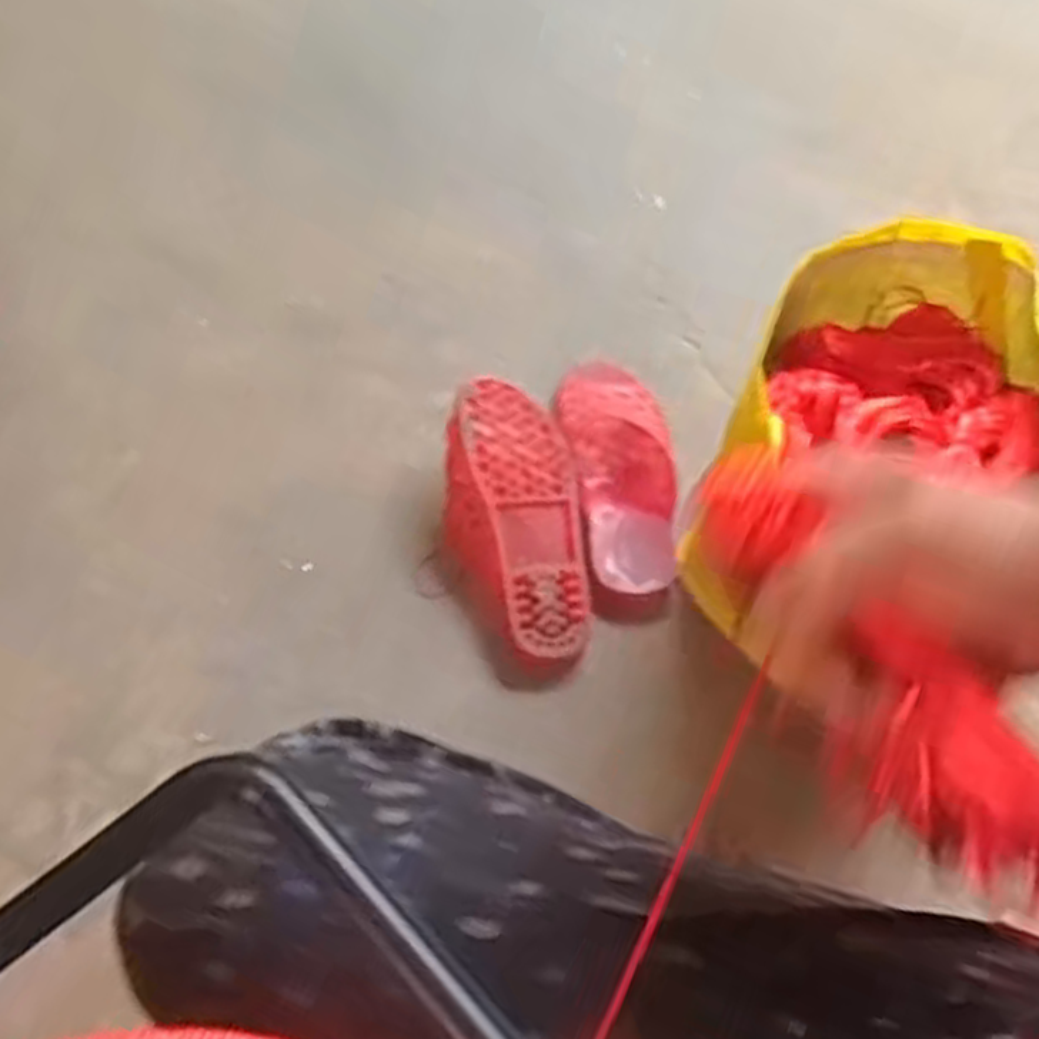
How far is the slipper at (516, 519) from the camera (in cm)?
87.2
